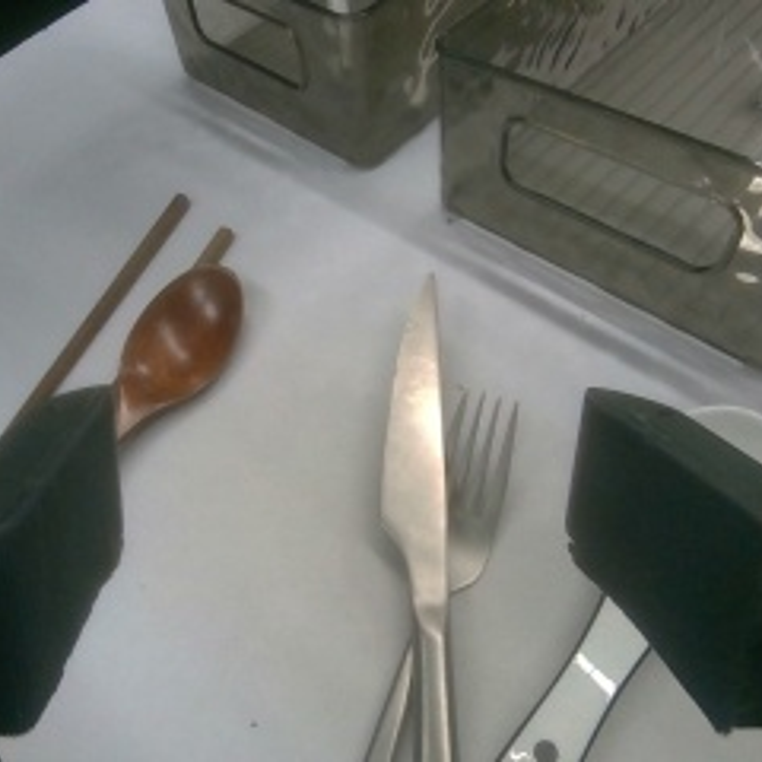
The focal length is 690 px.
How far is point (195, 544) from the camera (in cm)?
24.0
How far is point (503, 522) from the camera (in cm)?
22.4
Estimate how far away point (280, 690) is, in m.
0.209
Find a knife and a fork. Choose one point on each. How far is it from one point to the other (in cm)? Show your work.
Knife: at (414, 461), depth ≈ 22.4 cm
Fork: at (477, 452), depth ≈ 23.9 cm
Difference in the image plane ≈ 2.5 cm
Depth difference = 23.9 - 22.4 = 1.5 cm
Straight-line distance = √(difference in the image plane² + depth difference²) = √(2.5² + 1.5²) = 2.9 cm
